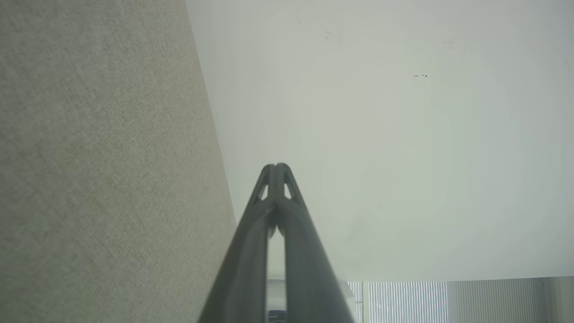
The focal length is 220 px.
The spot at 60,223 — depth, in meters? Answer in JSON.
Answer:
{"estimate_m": 0.125}
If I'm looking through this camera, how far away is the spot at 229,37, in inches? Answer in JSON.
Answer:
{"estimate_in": 21.1}
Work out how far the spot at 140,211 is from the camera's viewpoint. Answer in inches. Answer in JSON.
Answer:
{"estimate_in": 7.5}
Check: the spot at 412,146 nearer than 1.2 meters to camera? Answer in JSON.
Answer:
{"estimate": true}
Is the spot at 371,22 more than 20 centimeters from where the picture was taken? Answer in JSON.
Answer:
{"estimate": true}
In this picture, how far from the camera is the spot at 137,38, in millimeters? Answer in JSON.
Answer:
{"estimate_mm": 181}
